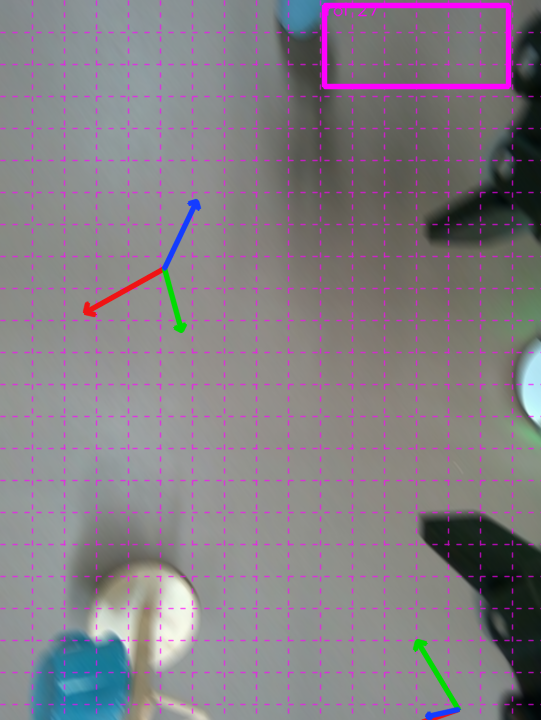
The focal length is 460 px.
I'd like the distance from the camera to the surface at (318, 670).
0.654 m
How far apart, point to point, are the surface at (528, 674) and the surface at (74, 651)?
0.484 m
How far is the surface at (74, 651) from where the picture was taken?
0.459 m
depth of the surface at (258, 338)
0.619 m
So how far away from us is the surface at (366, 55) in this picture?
0.639 m
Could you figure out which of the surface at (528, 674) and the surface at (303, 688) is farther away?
the surface at (303, 688)
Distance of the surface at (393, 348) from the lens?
0.663 m
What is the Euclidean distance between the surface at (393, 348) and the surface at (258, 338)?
0.198 m
